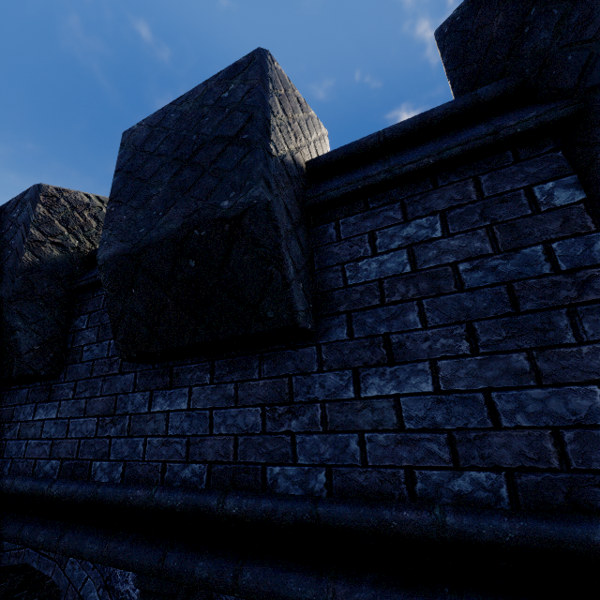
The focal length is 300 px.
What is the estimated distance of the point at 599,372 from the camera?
114cm

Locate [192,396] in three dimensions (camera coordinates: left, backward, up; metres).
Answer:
(0.70, -1.96, -0.63)

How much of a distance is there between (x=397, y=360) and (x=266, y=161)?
1.21 metres

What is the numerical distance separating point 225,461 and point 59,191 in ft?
10.1

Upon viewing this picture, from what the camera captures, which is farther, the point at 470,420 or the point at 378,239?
the point at 378,239

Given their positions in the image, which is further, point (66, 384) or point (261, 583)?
point (66, 384)

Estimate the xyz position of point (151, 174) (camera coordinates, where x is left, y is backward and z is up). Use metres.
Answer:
(0.99, -2.01, 0.84)

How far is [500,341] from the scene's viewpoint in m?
1.30

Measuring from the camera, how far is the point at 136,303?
1896 mm

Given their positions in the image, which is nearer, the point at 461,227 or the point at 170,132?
the point at 461,227

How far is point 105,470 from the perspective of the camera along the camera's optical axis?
6.93 ft

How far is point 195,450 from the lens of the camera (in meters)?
1.83

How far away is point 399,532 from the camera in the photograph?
122 cm

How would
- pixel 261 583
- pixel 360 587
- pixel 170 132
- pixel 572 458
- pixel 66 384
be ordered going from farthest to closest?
pixel 66 384 > pixel 170 132 > pixel 261 583 > pixel 360 587 > pixel 572 458

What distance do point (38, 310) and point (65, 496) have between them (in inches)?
60.2

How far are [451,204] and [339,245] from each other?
24.4 inches

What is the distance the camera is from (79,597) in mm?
2396

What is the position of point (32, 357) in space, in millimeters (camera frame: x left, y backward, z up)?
(2253, -2525, -485)

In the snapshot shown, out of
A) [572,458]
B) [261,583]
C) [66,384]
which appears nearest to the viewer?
[572,458]

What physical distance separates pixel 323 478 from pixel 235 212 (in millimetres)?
1404

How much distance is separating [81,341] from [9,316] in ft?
1.76

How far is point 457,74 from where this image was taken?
2.04 metres

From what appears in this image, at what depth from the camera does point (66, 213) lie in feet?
9.86
